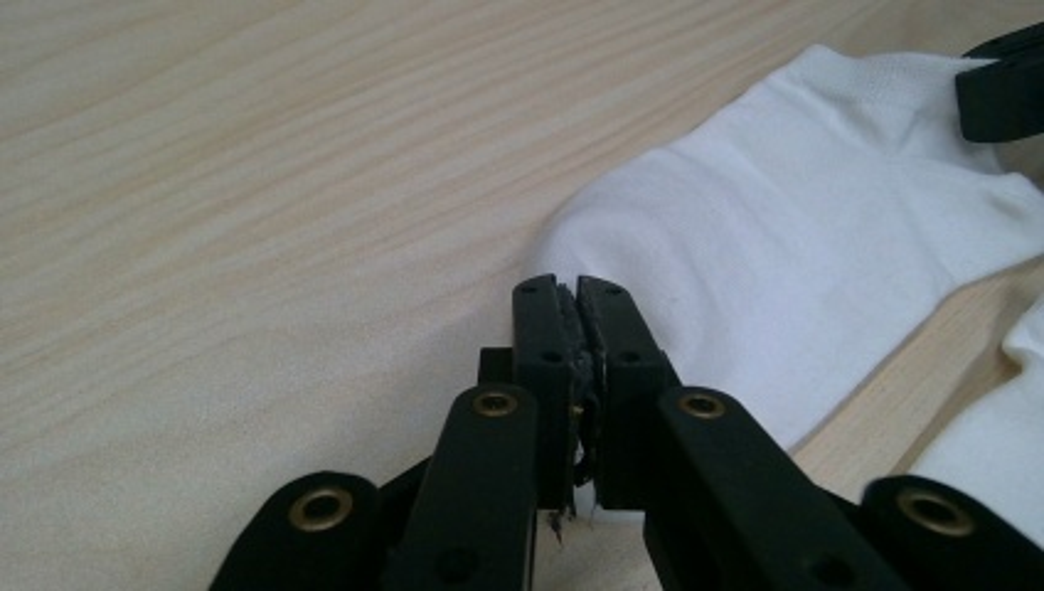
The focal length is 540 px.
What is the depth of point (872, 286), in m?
0.142
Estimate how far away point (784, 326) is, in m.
0.128
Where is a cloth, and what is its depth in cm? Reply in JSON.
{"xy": [789, 232], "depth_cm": 14.3}
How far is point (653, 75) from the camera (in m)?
0.175
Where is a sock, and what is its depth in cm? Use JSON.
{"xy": [981, 456], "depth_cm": 11.8}
